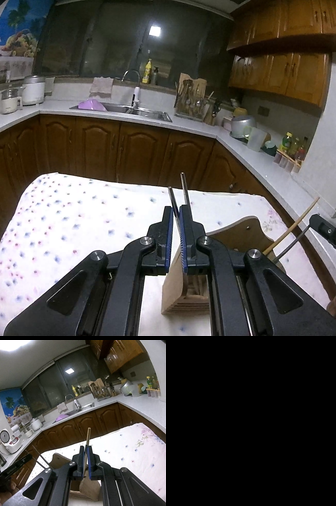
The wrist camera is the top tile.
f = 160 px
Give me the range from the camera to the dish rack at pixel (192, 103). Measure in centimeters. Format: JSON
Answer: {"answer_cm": 138.2}
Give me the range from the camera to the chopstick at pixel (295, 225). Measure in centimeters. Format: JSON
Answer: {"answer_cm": 15.9}
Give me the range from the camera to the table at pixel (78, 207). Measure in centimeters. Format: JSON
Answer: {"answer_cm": 33.0}
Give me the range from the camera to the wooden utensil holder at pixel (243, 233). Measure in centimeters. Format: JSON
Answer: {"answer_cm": 16.3}
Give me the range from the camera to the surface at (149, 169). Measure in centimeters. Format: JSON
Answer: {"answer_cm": 124.2}
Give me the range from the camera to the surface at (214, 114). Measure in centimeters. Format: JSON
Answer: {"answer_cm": 142.5}
